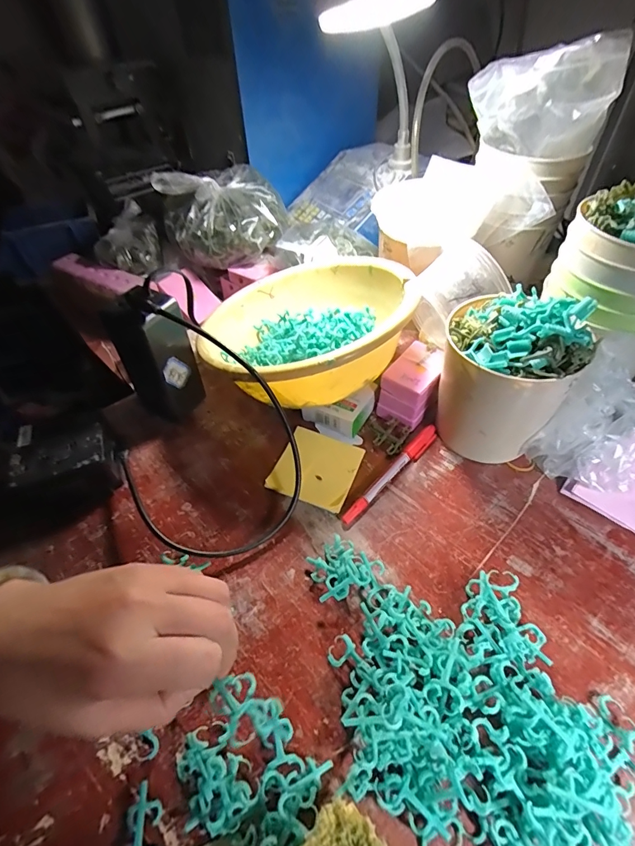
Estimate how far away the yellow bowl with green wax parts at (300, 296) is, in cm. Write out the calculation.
Opposite edges: (201, 357), (417, 284)
True size across the view ~ 24.3 cm
Size in pixels = sqrt((417 - 201)**2 + (357 - 284)**2) = 228 px
Focal length ~ 410 px
Depth = focal length * true size / size in pixels = 410 * 24.3 / 228 = 43.7 cm
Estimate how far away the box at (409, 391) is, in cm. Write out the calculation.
Opposite edges: (420, 341), (386, 419)
True size across the view ~ 8.9 cm
Size in pixels = sqrt((420 - 386)**2 + (419 - 341)**2) = 85 px
Depth = focal length * true size / size in pixels = 410 * 8.9 / 85 = 42.9 cm
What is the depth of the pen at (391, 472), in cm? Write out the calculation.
Opposite edges: (435, 428), (342, 523)
True size across the view ~ 12.6 cm
Size in pixels = sqrt((435 - 342)**2 + (523 - 428)**2) = 133 px
Depth = focal length * true size / size in pixels = 410 * 12.6 / 133 = 38.8 cm
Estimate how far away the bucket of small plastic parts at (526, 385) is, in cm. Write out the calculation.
Opposite edges: (517, 286), (516, 458)
True size across the view ~ 15.6 cm
Size in pixels = sqrt((517 - 516)**2 + (458 - 286)**2) = 172 px
Depth = focal length * true size / size in pixels = 410 * 15.6 / 172 = 37.2 cm
